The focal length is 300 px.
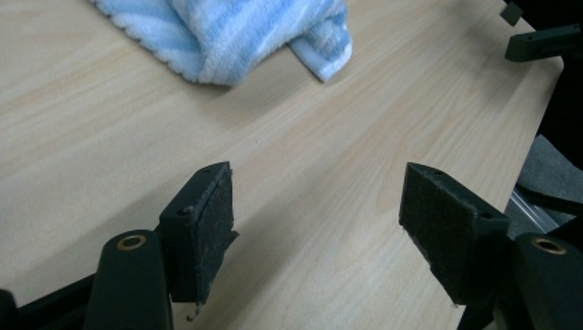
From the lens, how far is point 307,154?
6.55 inches

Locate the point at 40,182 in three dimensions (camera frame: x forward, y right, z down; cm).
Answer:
(11.6, -9.9, 0.7)

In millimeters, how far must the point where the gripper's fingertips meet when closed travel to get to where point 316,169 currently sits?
51

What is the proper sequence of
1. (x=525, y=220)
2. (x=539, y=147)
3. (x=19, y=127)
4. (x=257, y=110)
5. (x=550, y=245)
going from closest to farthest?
(x=550, y=245) → (x=19, y=127) → (x=257, y=110) → (x=525, y=220) → (x=539, y=147)

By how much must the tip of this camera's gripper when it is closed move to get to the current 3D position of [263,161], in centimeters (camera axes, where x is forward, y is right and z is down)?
(4.1, -2.4, -0.9)

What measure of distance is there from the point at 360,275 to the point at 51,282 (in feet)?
0.420

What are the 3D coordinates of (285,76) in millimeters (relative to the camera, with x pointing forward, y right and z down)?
(185, -4, -55)

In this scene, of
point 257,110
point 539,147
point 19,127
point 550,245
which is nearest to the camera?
point 550,245

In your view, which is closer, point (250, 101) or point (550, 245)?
point (550, 245)

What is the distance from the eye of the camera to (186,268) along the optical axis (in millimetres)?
70

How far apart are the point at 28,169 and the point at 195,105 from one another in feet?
0.243

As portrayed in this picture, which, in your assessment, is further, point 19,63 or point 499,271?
point 19,63

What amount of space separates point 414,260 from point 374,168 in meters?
0.056

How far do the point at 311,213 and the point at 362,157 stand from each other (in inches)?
2.04

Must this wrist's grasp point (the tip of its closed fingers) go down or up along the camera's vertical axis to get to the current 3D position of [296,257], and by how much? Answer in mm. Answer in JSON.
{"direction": "down", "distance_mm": 36}

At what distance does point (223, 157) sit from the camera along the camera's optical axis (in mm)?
148

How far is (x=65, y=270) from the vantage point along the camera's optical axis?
0.355ft

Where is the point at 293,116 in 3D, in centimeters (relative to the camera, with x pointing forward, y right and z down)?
(17.4, 0.1, -2.9)

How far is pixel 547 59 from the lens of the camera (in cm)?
33.8

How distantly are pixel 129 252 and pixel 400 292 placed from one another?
0.135m

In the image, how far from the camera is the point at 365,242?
6.16 inches

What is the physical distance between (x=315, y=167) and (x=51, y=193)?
0.118 meters

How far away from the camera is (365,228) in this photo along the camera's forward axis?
160mm

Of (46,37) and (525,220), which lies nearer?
(46,37)

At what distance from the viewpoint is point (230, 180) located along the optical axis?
0.099 m

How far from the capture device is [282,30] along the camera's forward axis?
5.65 inches

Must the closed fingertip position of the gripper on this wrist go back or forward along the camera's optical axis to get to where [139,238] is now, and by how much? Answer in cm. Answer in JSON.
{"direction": "back", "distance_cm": 4.6}
